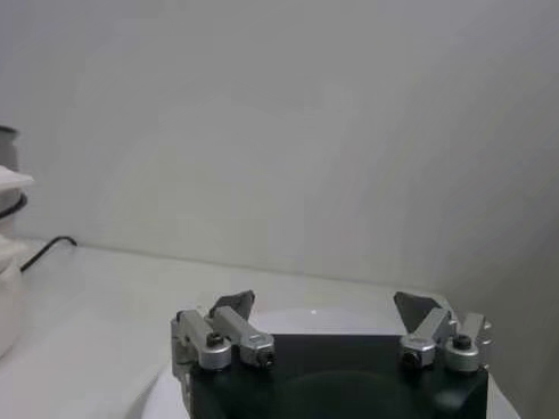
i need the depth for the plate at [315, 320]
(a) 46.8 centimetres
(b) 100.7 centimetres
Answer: a
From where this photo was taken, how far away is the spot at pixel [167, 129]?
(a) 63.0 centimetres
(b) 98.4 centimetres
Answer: a
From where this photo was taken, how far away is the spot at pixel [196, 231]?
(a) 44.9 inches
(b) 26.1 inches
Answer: b
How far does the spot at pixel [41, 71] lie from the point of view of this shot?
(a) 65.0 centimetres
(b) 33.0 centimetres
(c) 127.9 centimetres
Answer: a
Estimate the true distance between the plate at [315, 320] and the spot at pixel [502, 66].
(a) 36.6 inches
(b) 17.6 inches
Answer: b
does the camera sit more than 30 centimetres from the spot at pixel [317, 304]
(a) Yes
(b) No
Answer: a
